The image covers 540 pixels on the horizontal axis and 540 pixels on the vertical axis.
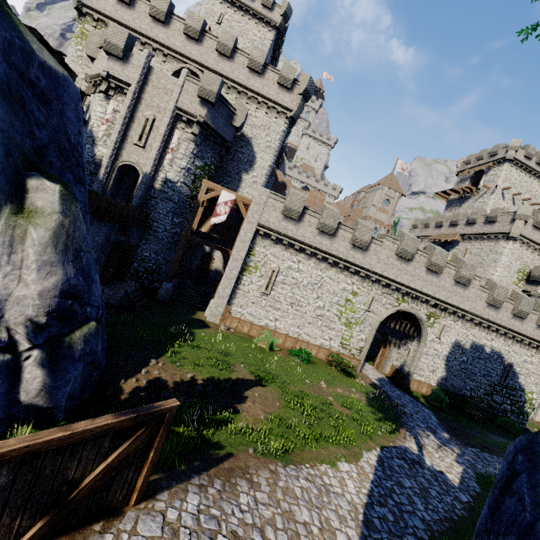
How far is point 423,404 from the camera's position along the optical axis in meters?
21.4

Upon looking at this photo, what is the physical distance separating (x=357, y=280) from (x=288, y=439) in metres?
14.7

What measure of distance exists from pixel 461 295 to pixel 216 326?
69.0ft

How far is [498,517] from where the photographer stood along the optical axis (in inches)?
92.7

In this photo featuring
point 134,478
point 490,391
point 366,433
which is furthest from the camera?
point 490,391

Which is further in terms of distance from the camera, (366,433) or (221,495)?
(366,433)

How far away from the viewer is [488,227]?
36375 millimetres

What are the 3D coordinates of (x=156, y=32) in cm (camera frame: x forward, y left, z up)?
(2352, 988, 2069)

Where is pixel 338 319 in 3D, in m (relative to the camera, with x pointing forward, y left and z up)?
(22.55, -5.74, -4.12)

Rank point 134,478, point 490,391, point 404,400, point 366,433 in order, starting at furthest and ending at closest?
1. point 490,391
2. point 404,400
3. point 366,433
4. point 134,478

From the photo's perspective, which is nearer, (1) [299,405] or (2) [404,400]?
(1) [299,405]

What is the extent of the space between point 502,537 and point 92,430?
4.46 metres

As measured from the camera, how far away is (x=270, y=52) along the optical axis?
127ft

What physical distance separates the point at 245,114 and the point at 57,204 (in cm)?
1970

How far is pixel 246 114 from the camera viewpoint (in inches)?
911

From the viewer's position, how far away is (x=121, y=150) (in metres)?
20.6

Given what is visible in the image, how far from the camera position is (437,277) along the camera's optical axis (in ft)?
75.6

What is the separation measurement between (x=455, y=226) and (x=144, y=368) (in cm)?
4718

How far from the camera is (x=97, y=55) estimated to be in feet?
68.8

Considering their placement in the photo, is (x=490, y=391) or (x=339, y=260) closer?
(x=339, y=260)

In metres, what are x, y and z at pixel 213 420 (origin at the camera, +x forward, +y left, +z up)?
(9.48, 1.97, -5.29)

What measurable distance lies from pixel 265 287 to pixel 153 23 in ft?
81.6

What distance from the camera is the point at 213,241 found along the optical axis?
85.8 feet
